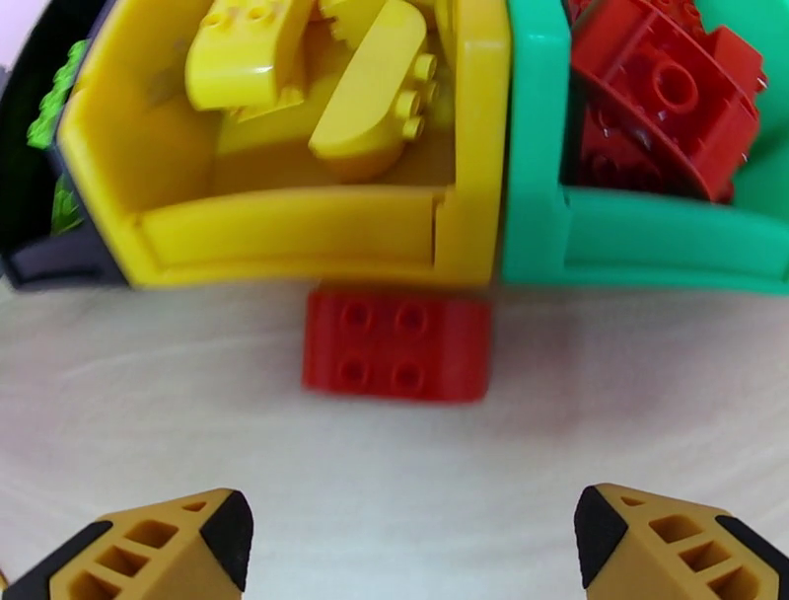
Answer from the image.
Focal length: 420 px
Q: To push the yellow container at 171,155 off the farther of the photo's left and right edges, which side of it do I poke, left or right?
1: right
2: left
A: 2
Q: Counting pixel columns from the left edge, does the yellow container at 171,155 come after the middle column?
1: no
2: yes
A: 1
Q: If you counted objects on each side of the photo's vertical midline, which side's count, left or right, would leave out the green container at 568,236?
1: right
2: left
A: 2
